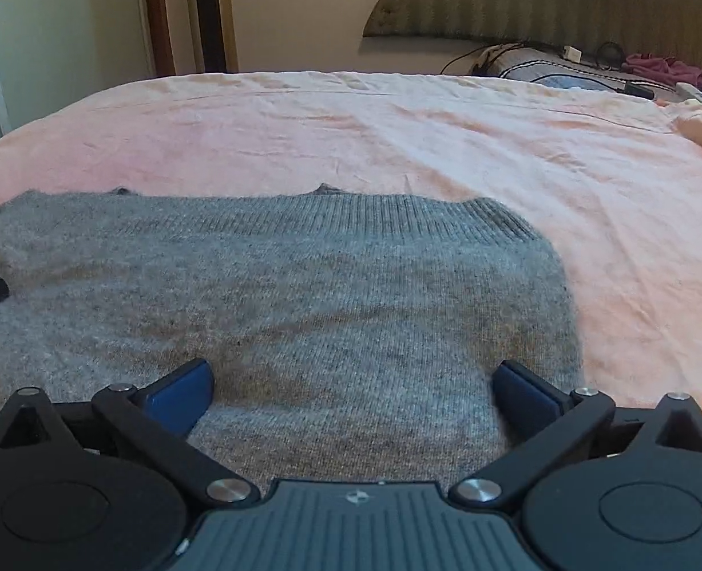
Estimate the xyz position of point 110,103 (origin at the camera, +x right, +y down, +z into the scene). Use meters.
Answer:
(-0.380, -0.279, 0.546)

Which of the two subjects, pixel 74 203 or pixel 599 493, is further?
pixel 74 203

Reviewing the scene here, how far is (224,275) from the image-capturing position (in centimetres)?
17.7

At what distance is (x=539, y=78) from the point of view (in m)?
0.70

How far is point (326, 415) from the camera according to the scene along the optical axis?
12.7cm

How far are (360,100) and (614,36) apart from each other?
3.732ft

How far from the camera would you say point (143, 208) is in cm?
24.5

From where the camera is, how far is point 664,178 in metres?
0.27

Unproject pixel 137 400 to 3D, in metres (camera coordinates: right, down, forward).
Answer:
(-0.049, 0.026, 0.086)

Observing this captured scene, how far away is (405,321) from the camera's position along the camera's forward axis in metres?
0.15

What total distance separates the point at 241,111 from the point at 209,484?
17.50 inches

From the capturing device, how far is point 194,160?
0.33 metres

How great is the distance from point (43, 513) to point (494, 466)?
7.3 centimetres

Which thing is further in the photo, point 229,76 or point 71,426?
point 229,76

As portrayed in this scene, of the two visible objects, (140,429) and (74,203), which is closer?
(140,429)

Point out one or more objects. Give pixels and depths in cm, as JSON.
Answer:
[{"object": "sheet", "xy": [533, 157], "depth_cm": 30.6}]

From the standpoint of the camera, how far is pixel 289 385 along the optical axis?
0.14 meters

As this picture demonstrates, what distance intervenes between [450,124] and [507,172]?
0.11 meters
